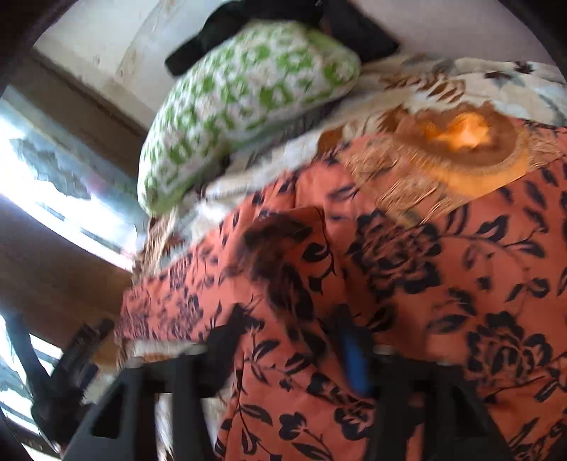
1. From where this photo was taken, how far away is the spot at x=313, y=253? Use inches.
5.0 inches from the camera.
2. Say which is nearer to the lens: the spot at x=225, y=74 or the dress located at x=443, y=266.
It looks like the dress located at x=443, y=266 is nearer.
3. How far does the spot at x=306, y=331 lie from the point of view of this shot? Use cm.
The camera is 10.6 centimetres from the spot at x=306, y=331.
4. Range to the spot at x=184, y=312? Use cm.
Approximately 26.2 centimetres.
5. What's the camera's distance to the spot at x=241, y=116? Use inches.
10.4 inches from the camera.
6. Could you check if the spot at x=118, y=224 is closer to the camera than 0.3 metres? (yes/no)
No.
